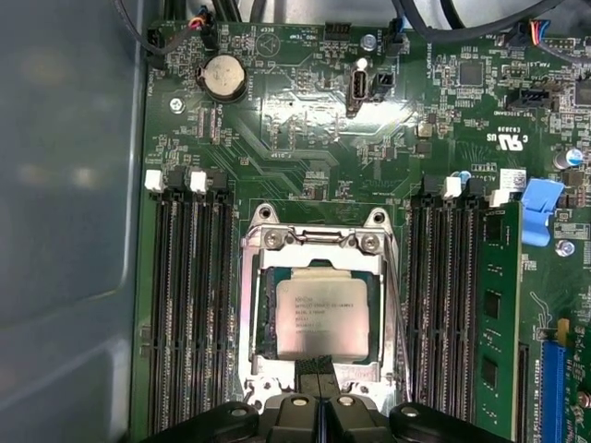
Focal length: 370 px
- what is distance of the point at column 165, row 267 to the camera
Options: 256 millimetres | 179 millimetres
- 179 millimetres
- Depth to the cpu cover at column 319, row 242, please.
Options: 47 millimetres | 174 millimetres | 73 millimetres | 112 millimetres
- 174 millimetres
- Along the viewing direction, how far away is the point at column 237, row 36?
Options: 183 millimetres | 90 millimetres | 64 millimetres | 129 millimetres
- 183 millimetres
- Tell me the distance from the camera to the point at column 390, row 361.
Options: 484 millimetres | 293 millimetres | 177 millimetres | 799 millimetres
- 177 millimetres
- How distant is the cpu cover at column 319, row 242 from the point at column 205, row 227?
Options: 84 millimetres | 24 millimetres | 37 millimetres | 55 millimetres
- 55 millimetres
- Give the depth of the point at column 517, row 178 relative to the camera.
Options: 181 millimetres | 104 millimetres
- 181 millimetres
